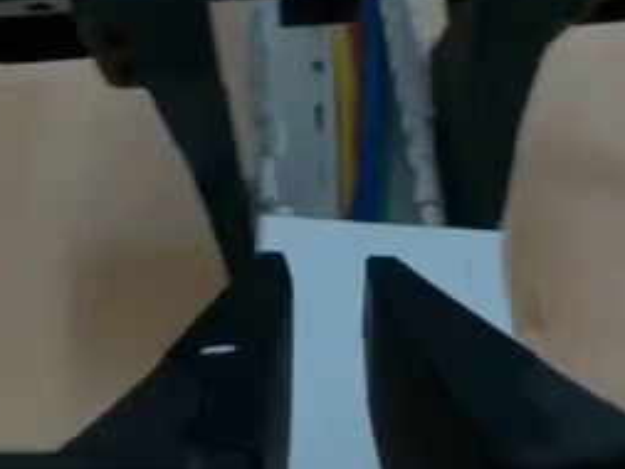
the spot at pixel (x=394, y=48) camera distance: 20.8 cm
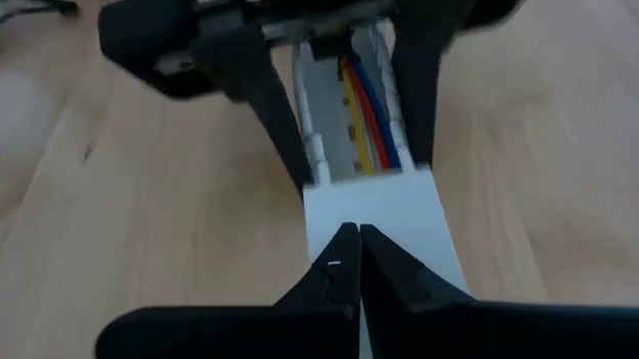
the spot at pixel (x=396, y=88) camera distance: 14.7 cm
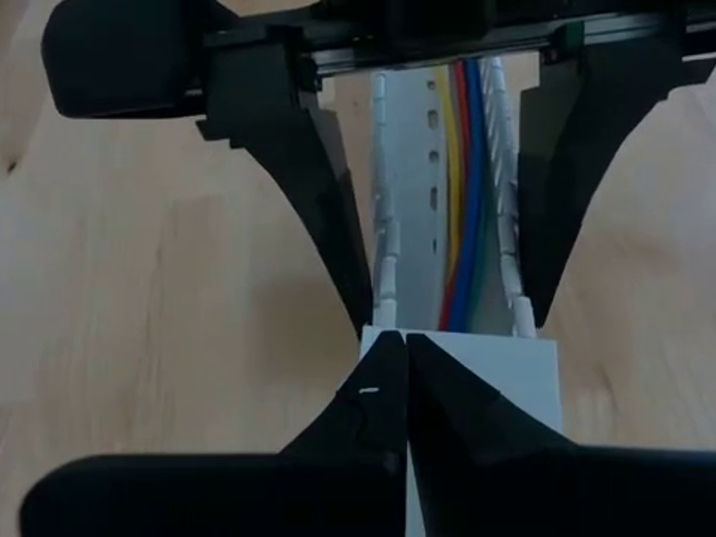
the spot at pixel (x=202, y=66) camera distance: 12.6 cm
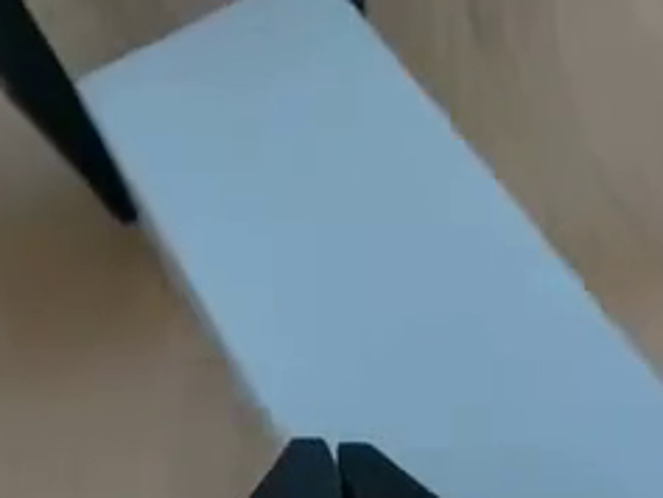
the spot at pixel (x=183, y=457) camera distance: 18.7 cm
